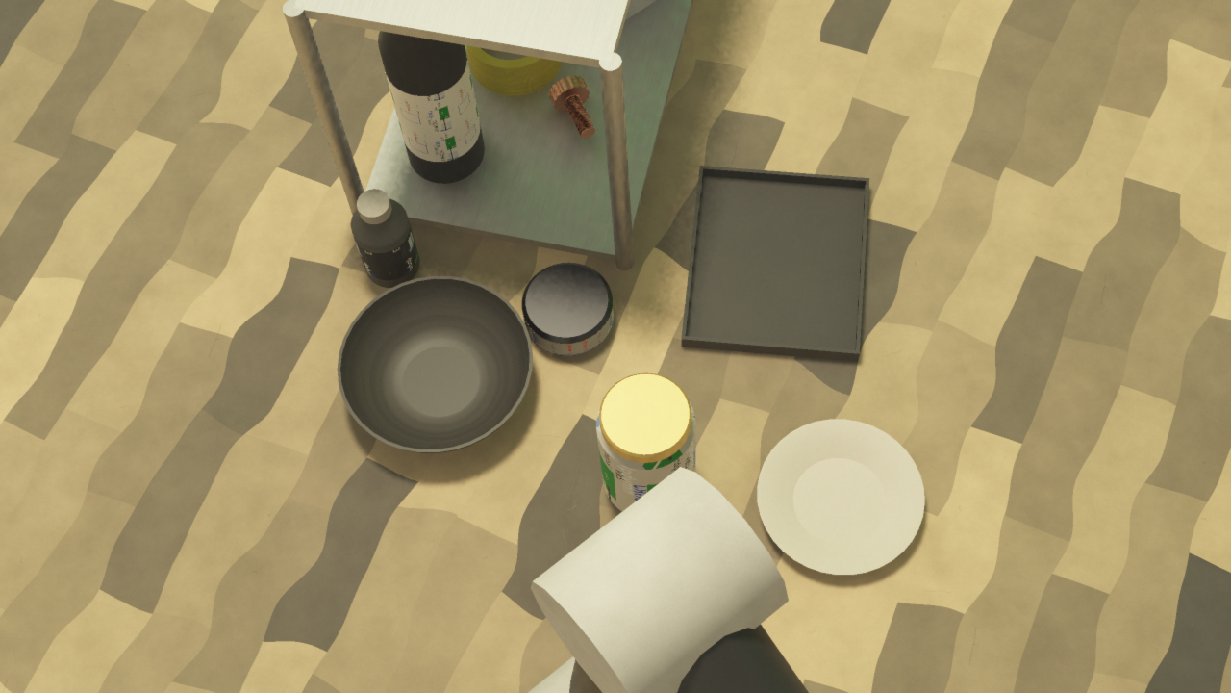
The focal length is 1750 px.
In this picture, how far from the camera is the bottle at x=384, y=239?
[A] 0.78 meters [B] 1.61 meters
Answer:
[B] 1.61 meters
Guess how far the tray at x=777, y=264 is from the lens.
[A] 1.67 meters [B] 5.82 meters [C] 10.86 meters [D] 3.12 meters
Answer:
[A] 1.67 meters
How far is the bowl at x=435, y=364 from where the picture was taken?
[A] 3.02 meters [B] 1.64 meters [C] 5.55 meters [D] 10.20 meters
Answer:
[B] 1.64 meters
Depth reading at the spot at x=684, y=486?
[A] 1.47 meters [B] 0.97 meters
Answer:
[B] 0.97 meters
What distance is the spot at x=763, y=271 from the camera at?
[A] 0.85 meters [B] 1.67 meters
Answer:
[B] 1.67 meters
